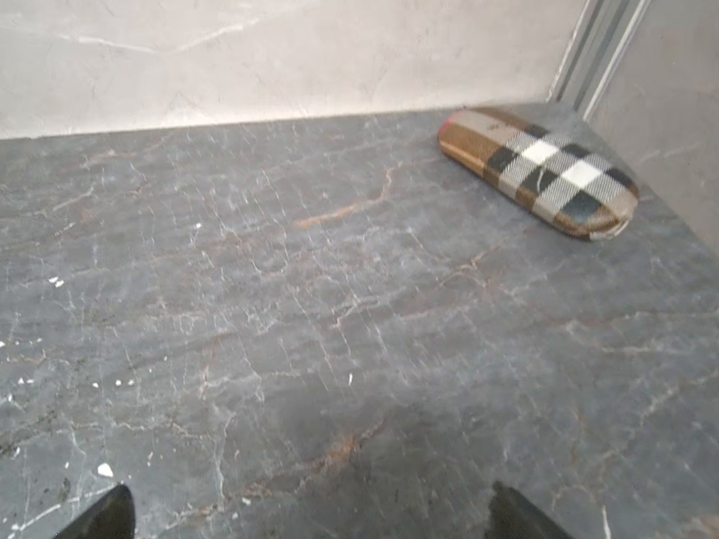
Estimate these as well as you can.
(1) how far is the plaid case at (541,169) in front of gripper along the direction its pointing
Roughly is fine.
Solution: 21 centimeters
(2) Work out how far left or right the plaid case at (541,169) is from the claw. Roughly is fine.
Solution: 16 centimeters right
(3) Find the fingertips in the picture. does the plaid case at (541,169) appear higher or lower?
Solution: higher
